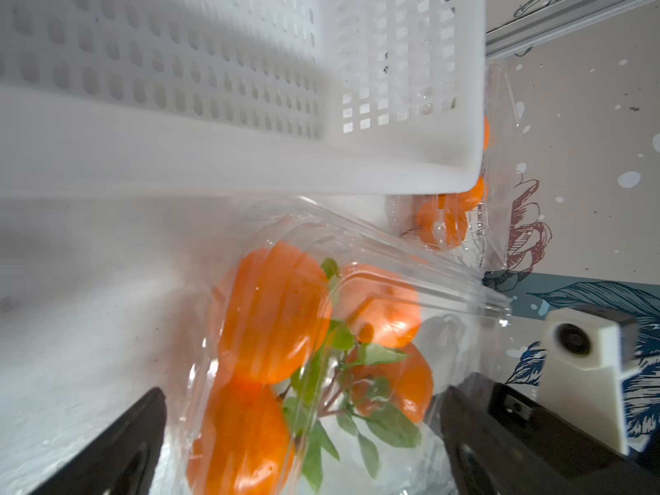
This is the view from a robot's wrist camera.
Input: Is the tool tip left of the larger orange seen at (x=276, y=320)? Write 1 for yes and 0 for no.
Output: 0
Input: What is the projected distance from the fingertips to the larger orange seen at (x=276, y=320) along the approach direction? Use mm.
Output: 39 millimeters
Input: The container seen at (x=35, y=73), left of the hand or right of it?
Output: left
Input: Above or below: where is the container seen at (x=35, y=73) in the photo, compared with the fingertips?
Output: above
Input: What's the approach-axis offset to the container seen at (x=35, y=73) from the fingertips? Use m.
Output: 0.066 meters
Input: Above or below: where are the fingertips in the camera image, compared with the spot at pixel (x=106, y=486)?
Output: above
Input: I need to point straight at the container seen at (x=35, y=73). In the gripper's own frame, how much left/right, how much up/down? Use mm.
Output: 107 millimeters left, 94 millimeters up
